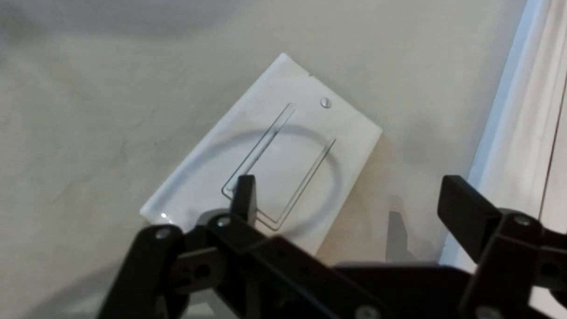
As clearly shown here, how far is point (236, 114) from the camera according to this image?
18.6 cm

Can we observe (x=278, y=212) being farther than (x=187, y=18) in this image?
No

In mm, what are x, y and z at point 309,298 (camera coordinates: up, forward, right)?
(-31, 76, 6)

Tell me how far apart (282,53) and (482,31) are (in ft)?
0.670

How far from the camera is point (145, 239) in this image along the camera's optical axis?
0.104 m

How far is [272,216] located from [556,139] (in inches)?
11.03

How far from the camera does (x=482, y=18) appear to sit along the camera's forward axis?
0.307 meters

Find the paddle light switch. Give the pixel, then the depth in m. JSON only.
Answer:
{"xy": [289, 162], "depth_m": 0.183}

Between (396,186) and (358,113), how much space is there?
50mm

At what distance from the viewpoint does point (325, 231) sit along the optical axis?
17.9 centimetres

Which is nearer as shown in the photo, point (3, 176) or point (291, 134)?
point (3, 176)

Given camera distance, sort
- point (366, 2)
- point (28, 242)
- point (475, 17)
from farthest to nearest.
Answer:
point (475, 17)
point (366, 2)
point (28, 242)

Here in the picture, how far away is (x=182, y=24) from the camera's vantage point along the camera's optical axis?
0.643 ft

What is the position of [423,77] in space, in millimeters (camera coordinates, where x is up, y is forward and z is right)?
(60, 250, 102)

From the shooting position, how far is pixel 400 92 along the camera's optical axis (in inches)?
9.31

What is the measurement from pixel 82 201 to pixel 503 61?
33.2 centimetres

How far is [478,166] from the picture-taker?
0.761 ft

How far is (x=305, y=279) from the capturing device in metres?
0.083
